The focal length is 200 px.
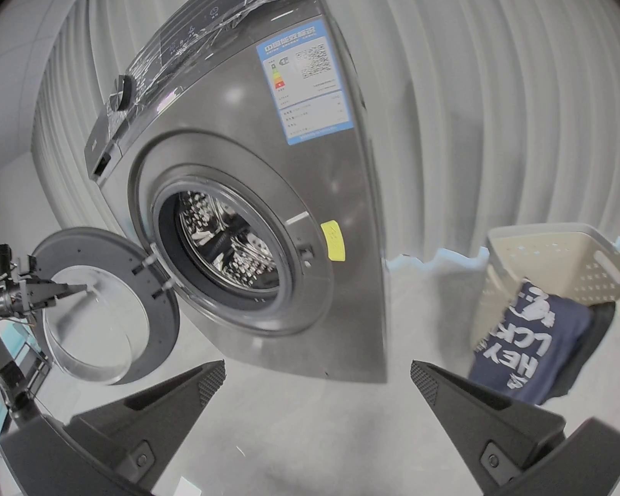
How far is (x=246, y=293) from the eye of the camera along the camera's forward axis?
1.592 feet

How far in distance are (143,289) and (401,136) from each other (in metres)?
0.878

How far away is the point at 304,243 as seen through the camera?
27.0cm

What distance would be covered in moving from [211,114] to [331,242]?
0.212 meters

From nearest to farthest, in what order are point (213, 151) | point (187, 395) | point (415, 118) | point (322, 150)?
point (187, 395)
point (322, 150)
point (213, 151)
point (415, 118)

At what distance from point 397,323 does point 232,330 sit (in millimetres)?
532

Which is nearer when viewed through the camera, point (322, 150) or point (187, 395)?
point (187, 395)

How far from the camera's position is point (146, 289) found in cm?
39.0

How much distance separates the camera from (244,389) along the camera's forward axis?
561mm

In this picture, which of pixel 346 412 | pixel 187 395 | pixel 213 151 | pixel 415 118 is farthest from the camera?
pixel 415 118

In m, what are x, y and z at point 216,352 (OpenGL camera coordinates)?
(-0.396, -0.433, -0.723)

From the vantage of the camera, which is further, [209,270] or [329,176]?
[209,270]

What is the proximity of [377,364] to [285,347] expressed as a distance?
0.225m

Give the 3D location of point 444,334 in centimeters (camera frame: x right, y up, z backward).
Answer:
(43.1, -27.1, -52.5)

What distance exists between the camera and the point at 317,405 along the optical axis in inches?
18.39

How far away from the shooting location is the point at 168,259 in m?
0.403

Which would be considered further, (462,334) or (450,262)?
(450,262)

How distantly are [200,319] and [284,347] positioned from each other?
0.271 metres

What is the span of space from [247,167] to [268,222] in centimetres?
7.7

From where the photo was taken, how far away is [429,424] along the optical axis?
13.04 inches

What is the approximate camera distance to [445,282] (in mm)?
706

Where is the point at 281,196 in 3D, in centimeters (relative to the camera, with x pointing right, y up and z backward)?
(-3.5, 6.3, -24.1)

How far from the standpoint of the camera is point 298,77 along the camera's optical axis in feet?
0.511
